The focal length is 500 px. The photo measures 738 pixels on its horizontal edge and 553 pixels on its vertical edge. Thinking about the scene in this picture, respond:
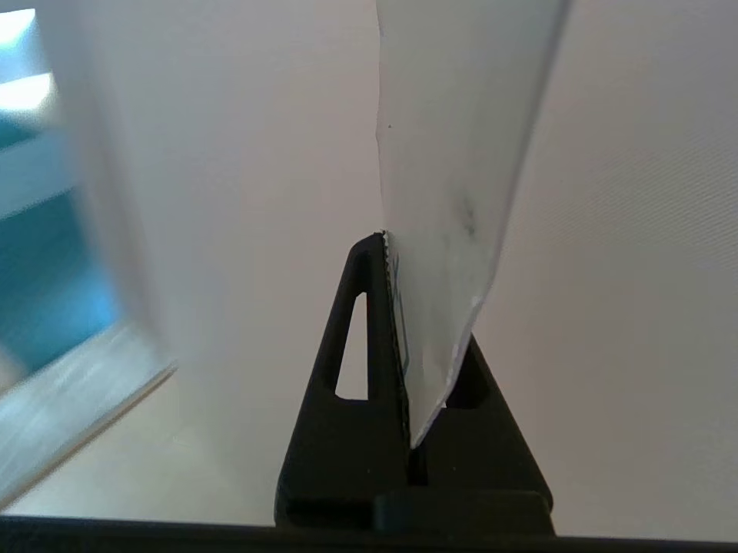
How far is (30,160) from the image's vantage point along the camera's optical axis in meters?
1.85

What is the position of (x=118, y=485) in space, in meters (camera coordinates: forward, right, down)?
(0.952, -0.500, 0.417)

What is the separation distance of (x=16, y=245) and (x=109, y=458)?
869 millimetres

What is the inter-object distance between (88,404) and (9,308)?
0.45m

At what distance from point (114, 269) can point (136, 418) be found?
13.32 inches

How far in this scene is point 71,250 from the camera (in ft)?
4.80

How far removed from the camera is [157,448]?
101.8 centimetres

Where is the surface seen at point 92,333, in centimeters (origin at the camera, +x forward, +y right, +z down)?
(122.3, -70.8, 14.7)

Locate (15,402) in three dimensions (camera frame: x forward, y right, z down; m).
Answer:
(1.043, -0.782, 0.280)

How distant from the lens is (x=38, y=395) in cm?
106.2

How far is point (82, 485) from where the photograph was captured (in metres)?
0.94

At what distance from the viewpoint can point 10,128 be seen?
6.675ft

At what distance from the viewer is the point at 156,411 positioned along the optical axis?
1084mm

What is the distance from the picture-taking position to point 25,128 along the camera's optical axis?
2043 millimetres

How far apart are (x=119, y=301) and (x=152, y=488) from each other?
1.541ft

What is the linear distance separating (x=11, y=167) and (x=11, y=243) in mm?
527

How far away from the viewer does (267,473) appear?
0.77m
